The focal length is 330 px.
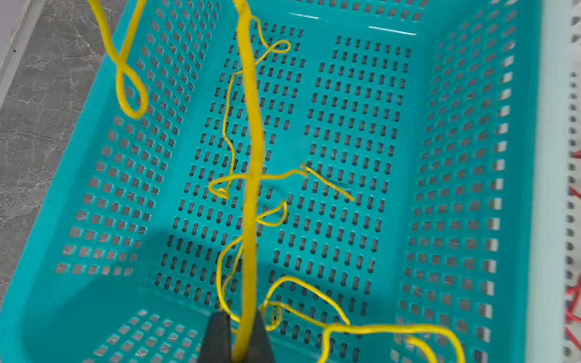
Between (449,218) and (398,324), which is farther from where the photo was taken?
(398,324)

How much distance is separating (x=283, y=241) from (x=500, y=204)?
144mm

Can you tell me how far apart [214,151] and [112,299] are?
0.453ft

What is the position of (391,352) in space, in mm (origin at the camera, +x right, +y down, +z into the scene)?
(64, 106, 251)

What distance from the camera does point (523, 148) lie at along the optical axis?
19.2 centimetres

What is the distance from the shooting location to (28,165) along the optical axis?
0.927 ft

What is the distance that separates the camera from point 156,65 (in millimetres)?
234

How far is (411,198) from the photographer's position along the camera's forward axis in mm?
276

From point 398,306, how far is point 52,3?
446 mm

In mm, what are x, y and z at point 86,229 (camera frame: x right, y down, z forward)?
(-136, 30, 200)

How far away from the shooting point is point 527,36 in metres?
0.21

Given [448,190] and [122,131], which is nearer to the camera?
[122,131]

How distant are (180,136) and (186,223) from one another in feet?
0.24

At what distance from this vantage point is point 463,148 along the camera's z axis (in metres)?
0.23

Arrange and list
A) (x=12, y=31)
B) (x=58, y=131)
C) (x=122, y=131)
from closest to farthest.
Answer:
(x=122, y=131) < (x=58, y=131) < (x=12, y=31)

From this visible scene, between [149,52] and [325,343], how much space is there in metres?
0.24

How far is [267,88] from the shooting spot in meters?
0.31

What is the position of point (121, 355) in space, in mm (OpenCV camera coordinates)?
(-104, 99, 195)

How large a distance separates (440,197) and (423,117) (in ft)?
0.25

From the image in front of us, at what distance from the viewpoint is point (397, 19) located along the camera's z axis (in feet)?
1.00

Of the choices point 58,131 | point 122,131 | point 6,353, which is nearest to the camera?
point 6,353

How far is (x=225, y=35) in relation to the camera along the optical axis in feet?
1.02

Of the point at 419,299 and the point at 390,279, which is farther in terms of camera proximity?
the point at 390,279
